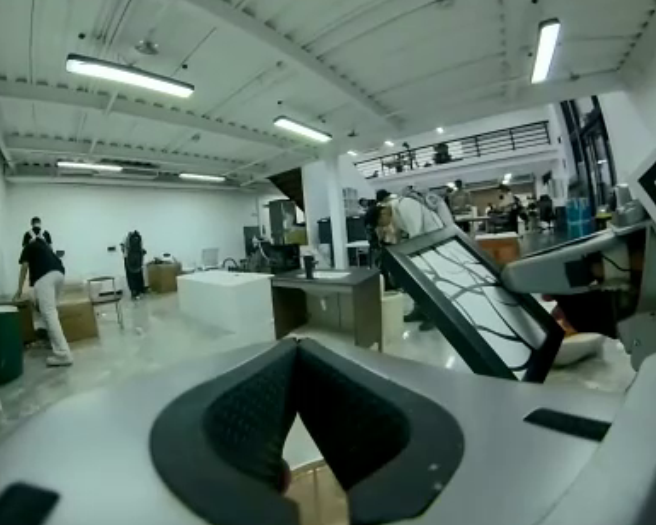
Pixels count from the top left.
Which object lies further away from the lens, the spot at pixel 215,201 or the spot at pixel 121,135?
Probably the spot at pixel 215,201.
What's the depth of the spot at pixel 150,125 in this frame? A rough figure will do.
It's 3.0 meters away.
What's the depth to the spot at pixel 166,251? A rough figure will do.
Its depth is about 5.0 meters.
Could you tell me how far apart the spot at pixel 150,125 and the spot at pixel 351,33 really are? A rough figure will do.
Straight line: 3.2 meters.
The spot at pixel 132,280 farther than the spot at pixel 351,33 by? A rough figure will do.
Around 2.5 meters, I think.
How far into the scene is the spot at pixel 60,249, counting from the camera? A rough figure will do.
Roughly 3.5 meters.
